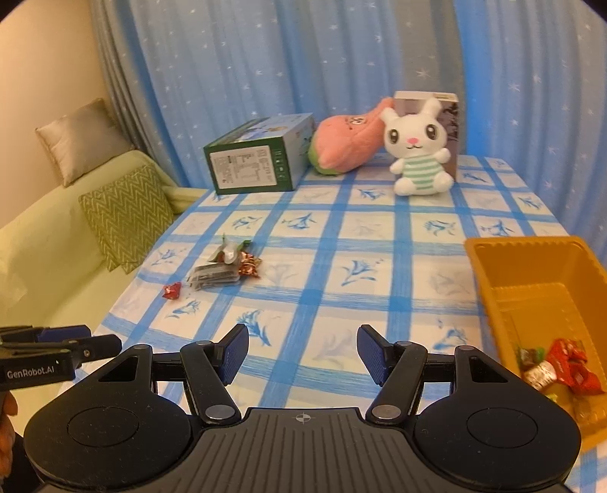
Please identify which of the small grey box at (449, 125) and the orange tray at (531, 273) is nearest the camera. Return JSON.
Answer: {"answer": "orange tray"}
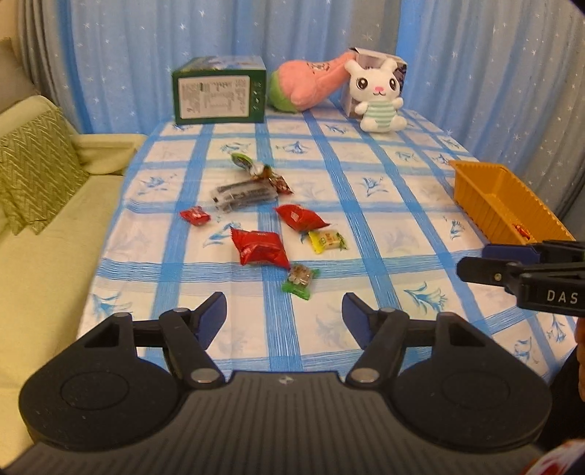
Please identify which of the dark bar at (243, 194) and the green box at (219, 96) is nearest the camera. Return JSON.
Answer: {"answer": "dark bar"}
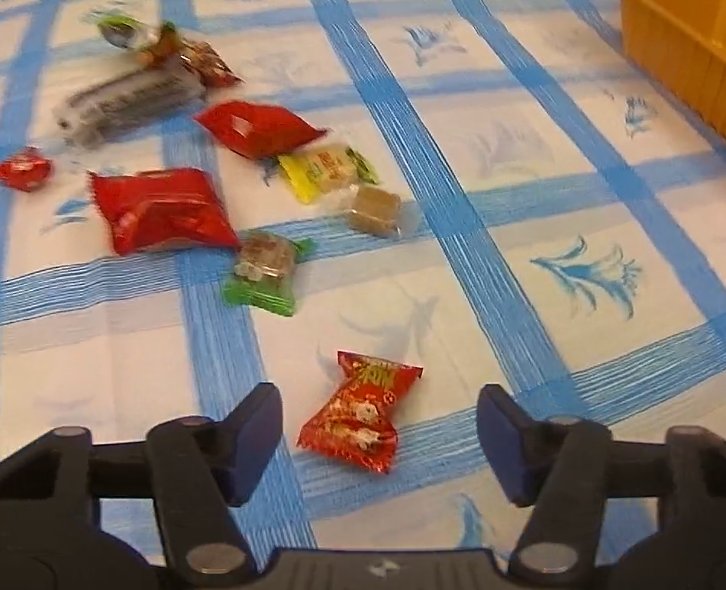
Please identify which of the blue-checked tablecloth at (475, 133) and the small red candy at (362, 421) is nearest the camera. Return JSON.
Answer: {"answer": "small red candy"}
